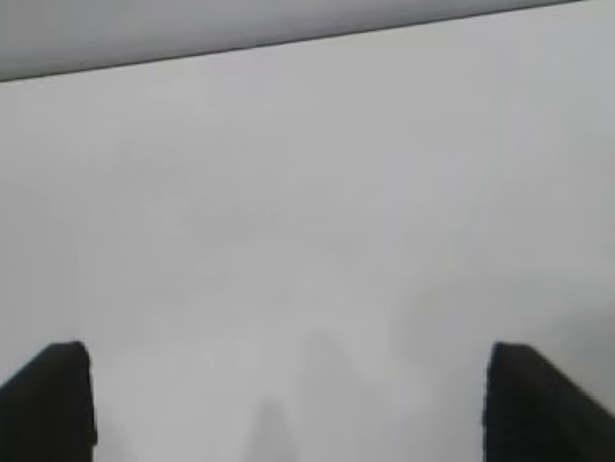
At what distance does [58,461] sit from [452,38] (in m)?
0.258

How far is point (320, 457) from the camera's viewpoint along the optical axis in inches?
10.10

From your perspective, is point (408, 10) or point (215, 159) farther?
point (408, 10)

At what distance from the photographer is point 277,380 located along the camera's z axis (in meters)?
0.263

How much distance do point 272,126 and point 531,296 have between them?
0.106 m

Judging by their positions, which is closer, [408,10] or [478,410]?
[478,410]

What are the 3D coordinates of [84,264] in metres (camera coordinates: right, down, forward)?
(-0.069, 0.010, 0.265)

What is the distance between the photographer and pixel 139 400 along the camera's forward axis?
25.2 centimetres

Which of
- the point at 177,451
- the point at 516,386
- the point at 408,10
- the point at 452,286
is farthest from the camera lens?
the point at 408,10

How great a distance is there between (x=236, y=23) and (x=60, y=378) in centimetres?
22.2

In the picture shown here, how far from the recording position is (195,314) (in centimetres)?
26.6

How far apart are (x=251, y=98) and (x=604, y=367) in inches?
5.91

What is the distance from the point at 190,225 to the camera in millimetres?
276

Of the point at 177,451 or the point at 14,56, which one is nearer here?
the point at 177,451

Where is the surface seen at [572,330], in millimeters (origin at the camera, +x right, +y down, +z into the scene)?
(89, 33, 289)

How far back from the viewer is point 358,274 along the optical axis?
0.923 ft

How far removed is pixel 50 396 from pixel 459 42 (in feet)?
0.849

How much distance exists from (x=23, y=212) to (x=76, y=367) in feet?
0.556

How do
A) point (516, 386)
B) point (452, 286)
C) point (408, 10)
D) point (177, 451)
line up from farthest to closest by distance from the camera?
point (408, 10), point (452, 286), point (177, 451), point (516, 386)

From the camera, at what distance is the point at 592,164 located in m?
0.317

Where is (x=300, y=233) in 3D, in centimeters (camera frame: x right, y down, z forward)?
(-0.2, 0.1, 28.3)

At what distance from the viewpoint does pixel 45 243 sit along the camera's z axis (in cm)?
26.5

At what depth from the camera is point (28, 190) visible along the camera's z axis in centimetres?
27.0
